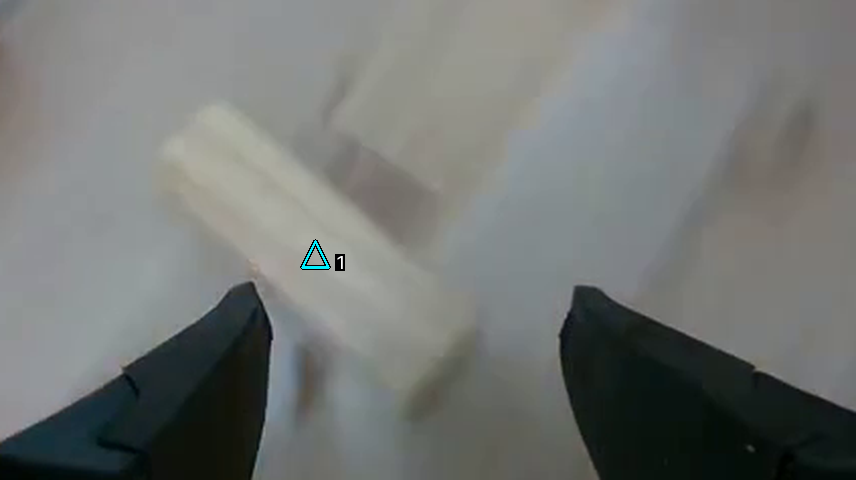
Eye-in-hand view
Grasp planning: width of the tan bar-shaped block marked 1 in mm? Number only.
25
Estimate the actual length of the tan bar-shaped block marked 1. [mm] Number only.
80
